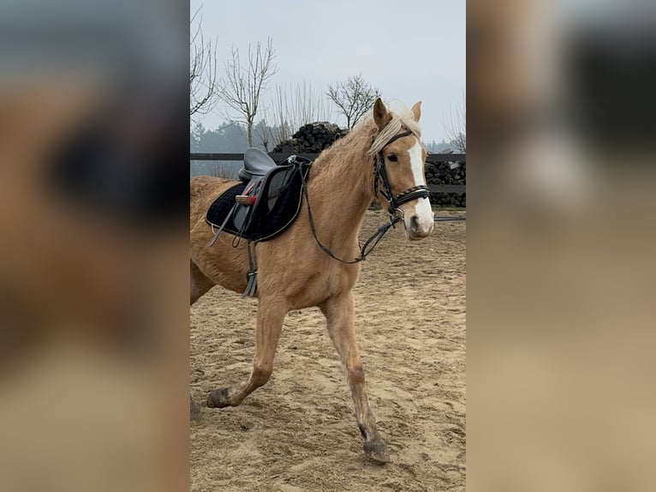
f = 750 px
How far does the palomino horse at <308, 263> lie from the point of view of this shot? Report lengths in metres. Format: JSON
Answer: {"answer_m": 3.99}
